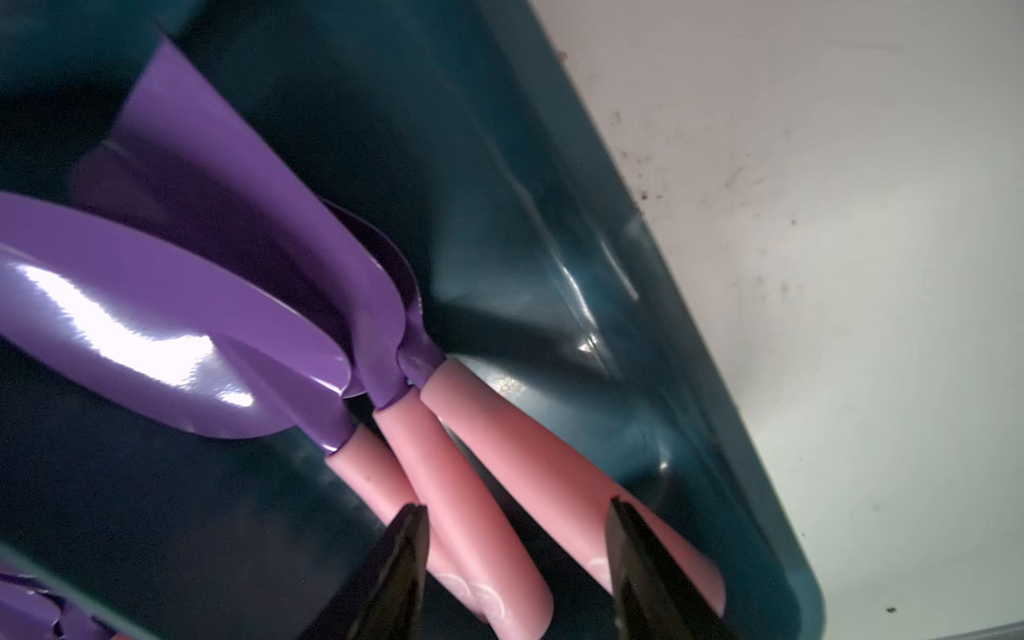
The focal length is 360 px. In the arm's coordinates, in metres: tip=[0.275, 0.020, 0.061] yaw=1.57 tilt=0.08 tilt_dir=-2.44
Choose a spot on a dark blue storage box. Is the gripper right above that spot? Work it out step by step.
Dark blue storage box: pixel (553, 248)
Going straight down, the gripper lands at: (518, 479)
Gap right in the picture ≈ 0.009 m
Gap up in the picture ≈ 0.056 m
Picture right, in the arm's axes = (cos(yaw), sin(yaw)) = (cos(1.57), sin(1.57)) = (0.001, 1.000)
Picture up, in the arm's axes = (-sin(yaw), cos(yaw)) = (-1.000, 0.001)
Move = gap right · picture right + gap up · picture up = 0.009 · (0.001, 1.000) + 0.056 · (-1.000, 0.001) = (-0.056, 0.009) m
Goal = tip + move = (0.275, 0.020) + (-0.056, 0.009) = (0.219, 0.029) m
Length of the move = √((-0.056)² + 0.009²) = 0.057 m
Lined up (within 0.02 m)? 0.057 ≥ 0.02, so no
